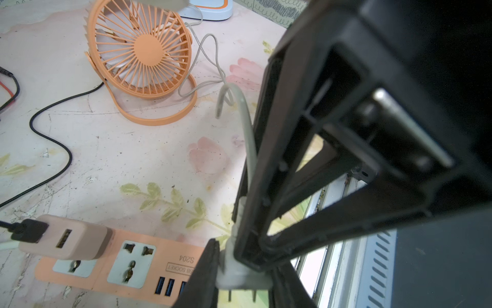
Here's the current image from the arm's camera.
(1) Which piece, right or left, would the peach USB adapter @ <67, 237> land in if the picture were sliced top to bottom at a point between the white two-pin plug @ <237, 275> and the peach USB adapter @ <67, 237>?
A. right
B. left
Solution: B
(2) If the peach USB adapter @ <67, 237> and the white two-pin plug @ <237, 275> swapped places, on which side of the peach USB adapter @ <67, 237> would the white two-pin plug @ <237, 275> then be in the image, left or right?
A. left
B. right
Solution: A
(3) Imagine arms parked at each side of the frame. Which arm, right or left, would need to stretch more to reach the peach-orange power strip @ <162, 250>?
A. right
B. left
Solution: A
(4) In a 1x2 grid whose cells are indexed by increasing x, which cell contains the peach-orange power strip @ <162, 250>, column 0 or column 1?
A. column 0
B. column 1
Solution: A
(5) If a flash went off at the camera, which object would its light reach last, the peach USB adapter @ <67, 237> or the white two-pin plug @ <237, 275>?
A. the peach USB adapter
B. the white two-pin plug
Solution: A
